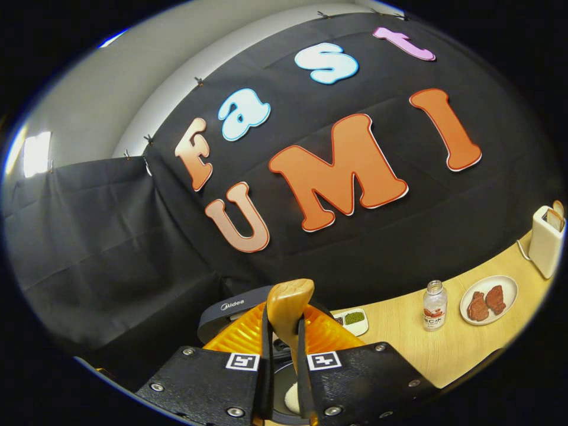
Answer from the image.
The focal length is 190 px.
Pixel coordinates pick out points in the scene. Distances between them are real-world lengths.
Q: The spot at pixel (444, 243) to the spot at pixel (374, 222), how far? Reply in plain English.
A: Measured in 3D, the distance from the spot at pixel (444, 243) to the spot at pixel (374, 222) is 10.8 inches.
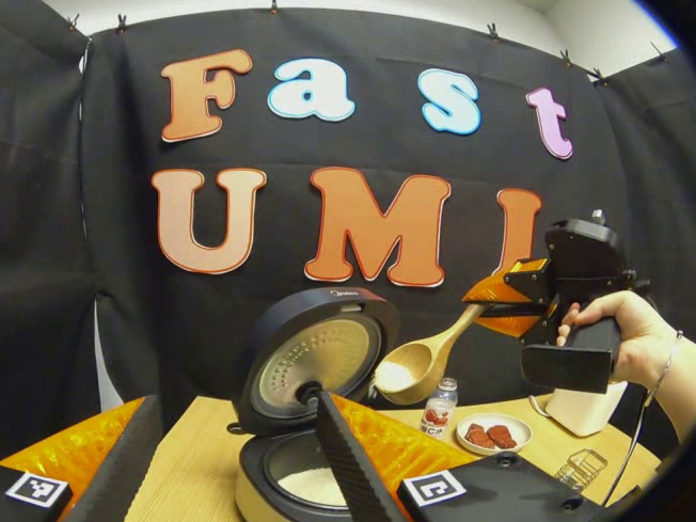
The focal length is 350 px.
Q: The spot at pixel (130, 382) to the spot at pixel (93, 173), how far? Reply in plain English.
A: Measured in 3D, the distance from the spot at pixel (130, 382) to the spot at pixel (93, 173) is 29.7 inches.
